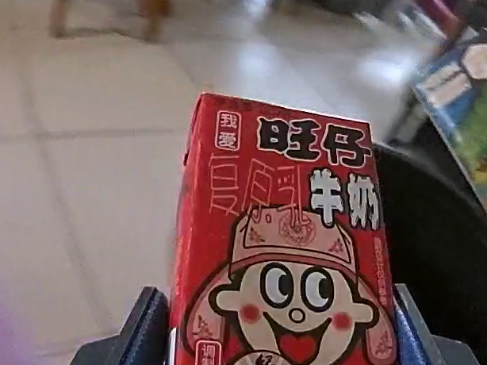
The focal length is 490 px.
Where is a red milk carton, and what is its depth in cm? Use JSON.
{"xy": [285, 344], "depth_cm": 10.3}
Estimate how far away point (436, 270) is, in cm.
40.7
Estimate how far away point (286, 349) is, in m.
0.10
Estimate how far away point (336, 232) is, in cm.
12.1
